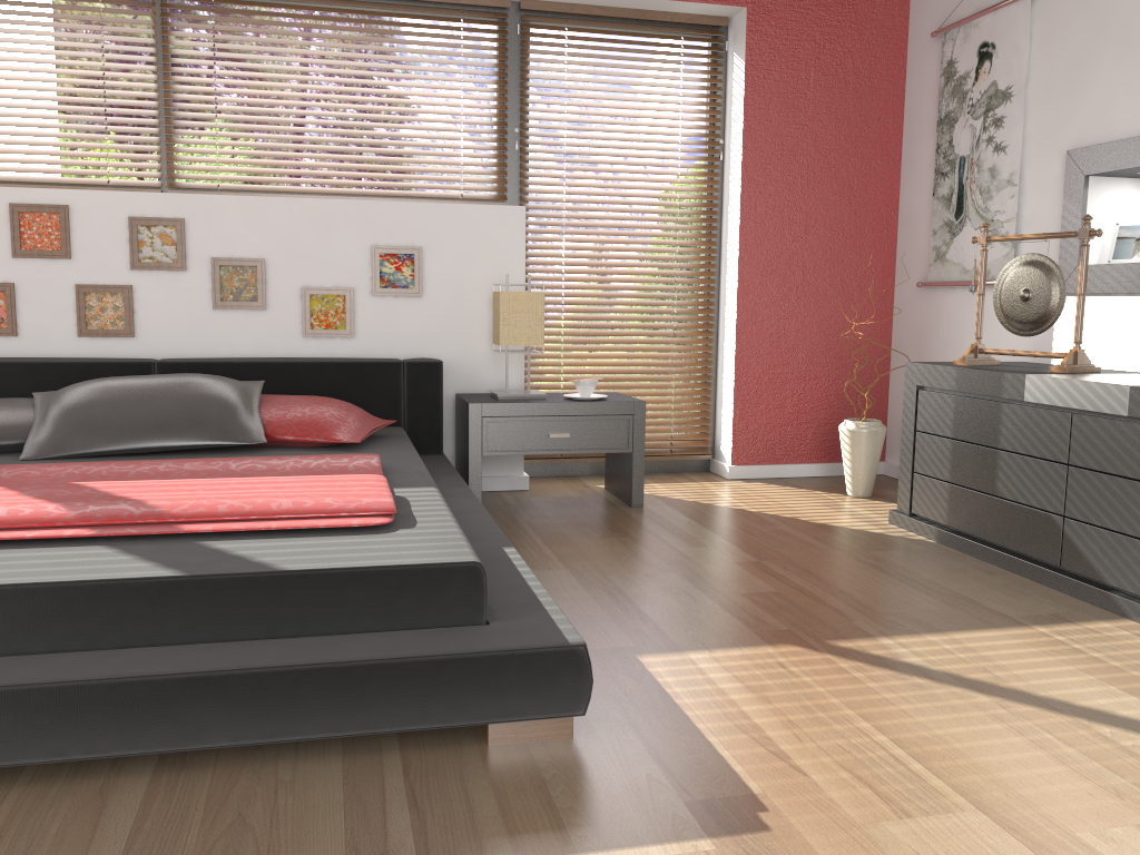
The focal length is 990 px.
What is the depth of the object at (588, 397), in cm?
396.2
